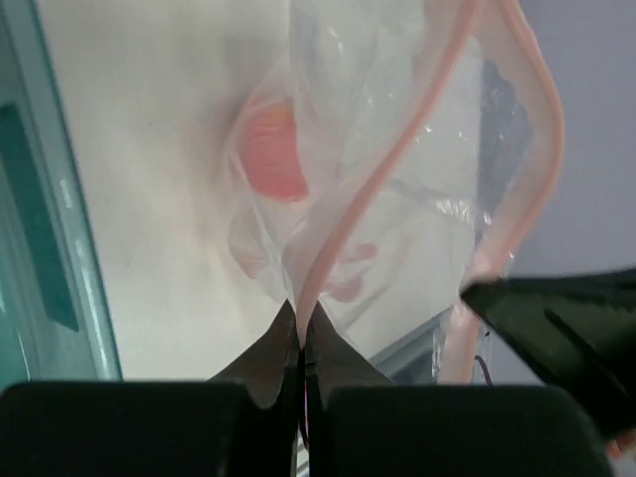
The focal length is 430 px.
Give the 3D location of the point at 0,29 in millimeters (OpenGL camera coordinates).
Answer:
(-195, 128, -260)

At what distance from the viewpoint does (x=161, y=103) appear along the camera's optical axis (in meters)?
0.336

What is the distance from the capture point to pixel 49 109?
283 millimetres

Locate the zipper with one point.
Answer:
(392, 155)

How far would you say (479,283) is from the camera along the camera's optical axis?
0.688ft

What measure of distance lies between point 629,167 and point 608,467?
0.745 m

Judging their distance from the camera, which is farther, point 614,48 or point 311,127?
point 614,48

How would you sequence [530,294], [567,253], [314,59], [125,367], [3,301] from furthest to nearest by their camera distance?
[567,253], [314,59], [125,367], [3,301], [530,294]

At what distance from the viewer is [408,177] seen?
1.840 feet

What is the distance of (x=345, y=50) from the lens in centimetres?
43.8

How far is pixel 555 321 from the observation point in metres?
0.204

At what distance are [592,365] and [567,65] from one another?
0.597m

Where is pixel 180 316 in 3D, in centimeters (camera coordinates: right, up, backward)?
(-12.1, -6.9, -37.2)

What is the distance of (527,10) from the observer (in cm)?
66.6

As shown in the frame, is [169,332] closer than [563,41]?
Yes

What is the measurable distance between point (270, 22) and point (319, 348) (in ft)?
1.244

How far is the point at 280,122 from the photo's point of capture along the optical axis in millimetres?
405

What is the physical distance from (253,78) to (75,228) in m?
0.202
